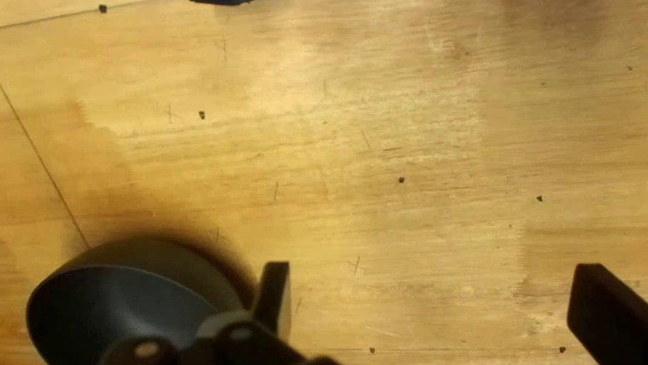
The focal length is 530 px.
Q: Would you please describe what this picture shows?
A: A dark, rounded bowl sits at the lower left on a light wooden surface dotted with small dark marks, with dark gripper parts showing at the bottom and right edges.
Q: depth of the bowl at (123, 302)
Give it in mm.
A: 446mm
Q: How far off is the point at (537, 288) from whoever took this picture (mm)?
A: 382mm
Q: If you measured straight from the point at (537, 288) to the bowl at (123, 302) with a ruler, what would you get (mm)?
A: 335mm
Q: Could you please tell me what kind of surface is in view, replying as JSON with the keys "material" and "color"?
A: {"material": "wood", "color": "light yellowish brown"}
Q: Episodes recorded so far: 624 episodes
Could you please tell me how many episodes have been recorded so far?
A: 624 episodes
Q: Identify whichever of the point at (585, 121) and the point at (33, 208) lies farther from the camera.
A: the point at (33, 208)
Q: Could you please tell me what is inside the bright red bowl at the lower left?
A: The bowl at the lower left is actually dark rather than bright red, and nothing can be seen inside it.
